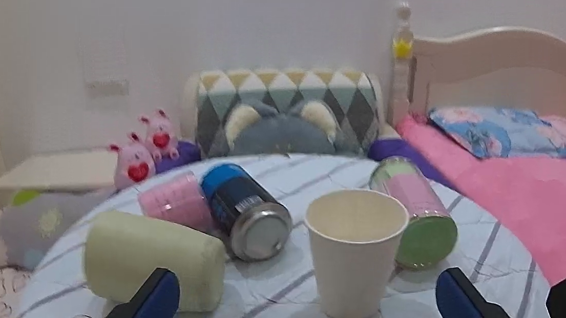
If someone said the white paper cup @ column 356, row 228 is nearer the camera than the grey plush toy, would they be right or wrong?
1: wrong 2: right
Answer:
2: right
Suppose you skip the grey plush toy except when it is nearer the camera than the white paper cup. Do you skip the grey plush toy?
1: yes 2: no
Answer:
1: yes
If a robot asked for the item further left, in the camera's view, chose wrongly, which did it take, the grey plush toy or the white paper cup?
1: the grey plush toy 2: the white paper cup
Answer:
2: the white paper cup
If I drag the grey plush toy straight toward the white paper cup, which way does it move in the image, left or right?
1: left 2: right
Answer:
2: right
